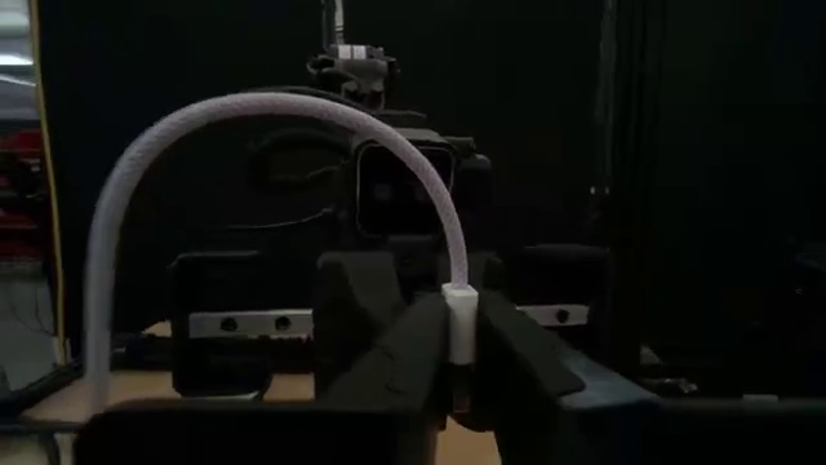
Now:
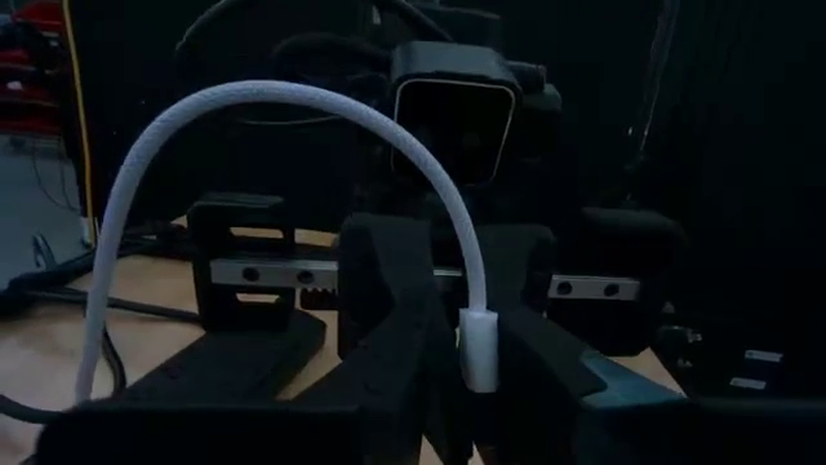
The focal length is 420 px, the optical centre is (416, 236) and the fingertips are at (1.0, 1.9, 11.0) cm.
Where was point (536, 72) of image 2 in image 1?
[466, 143]
